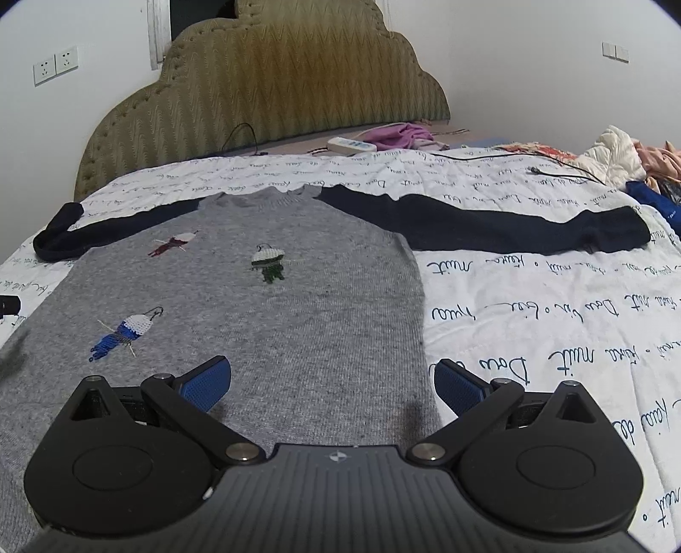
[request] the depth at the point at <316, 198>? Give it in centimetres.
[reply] Around 45.4 cm
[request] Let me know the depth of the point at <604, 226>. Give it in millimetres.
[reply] Around 346 mm
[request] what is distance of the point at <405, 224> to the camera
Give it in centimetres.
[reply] Around 37.2 cm
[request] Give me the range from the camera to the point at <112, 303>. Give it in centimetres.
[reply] Around 26.2 cm
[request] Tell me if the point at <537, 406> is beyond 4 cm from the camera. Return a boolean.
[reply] True
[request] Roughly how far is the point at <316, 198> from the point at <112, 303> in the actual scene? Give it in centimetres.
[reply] Around 31.3 cm
